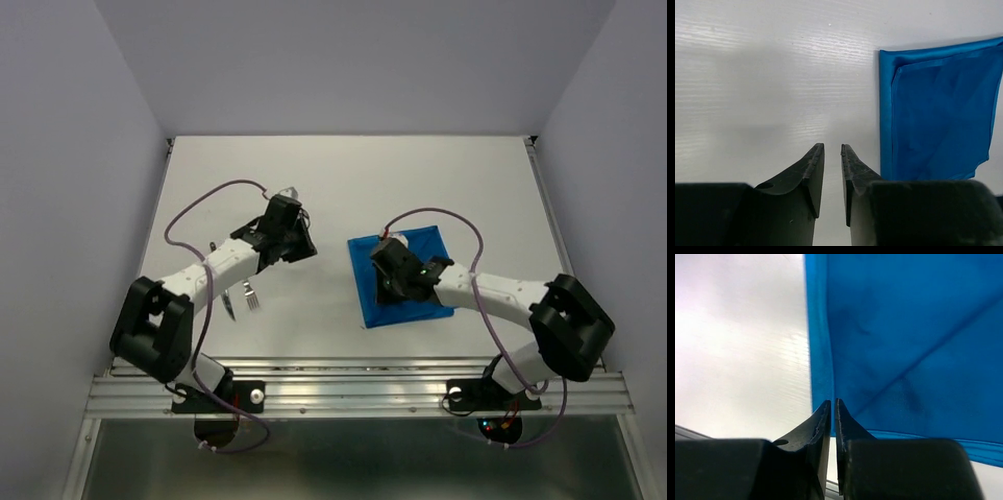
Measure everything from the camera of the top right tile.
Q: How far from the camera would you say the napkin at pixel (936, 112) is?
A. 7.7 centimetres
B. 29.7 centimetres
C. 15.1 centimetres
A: B. 29.7 centimetres
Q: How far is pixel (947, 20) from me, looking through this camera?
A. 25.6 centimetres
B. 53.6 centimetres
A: A. 25.6 centimetres
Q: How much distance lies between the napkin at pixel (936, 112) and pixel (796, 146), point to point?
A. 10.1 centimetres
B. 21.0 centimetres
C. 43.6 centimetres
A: B. 21.0 centimetres
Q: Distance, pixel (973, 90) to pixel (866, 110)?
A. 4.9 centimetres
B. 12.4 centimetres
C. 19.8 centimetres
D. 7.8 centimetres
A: C. 19.8 centimetres
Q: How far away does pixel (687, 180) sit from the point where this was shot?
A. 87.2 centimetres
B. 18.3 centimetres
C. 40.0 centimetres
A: B. 18.3 centimetres
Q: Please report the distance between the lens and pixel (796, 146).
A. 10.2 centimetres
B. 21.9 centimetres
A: B. 21.9 centimetres
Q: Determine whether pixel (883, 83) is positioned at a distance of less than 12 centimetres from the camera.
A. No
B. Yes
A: A. No
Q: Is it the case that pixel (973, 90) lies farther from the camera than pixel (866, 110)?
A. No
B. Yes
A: B. Yes
